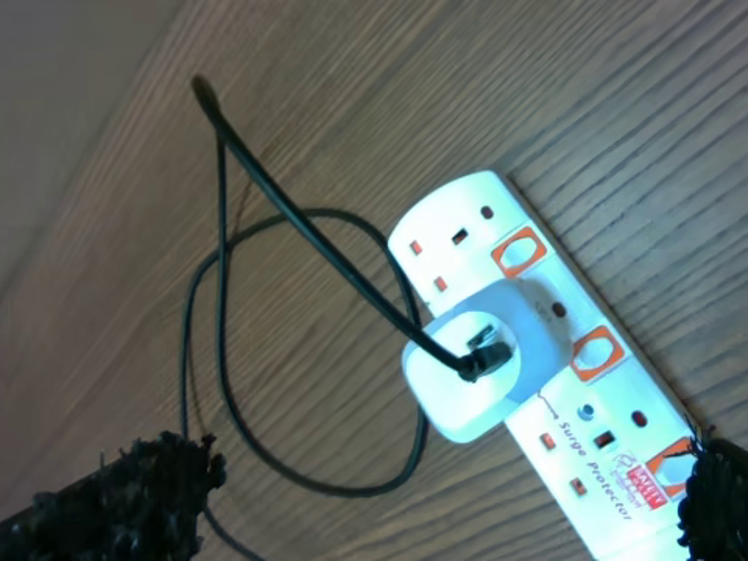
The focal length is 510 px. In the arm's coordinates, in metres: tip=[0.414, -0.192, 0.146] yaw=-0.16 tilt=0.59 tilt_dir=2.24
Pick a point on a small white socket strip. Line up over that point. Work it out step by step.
Small white socket strip: at (600, 429)
Going straight down, the gripper lands at: (590, 349)
Offset right in the picture ≈ 0.005 m
Offset up in the picture ≈ -0.033 m
Picture right, in the arm's axes = (cos(yaw), sin(yaw)) = (cos(-0.16), sin(-0.16)) = (0.987, -0.159)
Picture up, in the arm's axes = (-sin(yaw), cos(yaw)) = (0.159, 0.987)
Move = offset right × picture right + offset up × picture up = 0.005 × (0.987, -0.159) + (-0.033) × (0.159, 0.987) = (0.000, -0.033) m
Goal = tip + move = (0.414, -0.192) + (0.000, -0.033) = (0.414, -0.225) m
Length of the move = √(0.000² + (-0.033)²) = 0.033 m
Lined up before moving (within 0.02 m)? 0.033 ≥ 0.02, so no
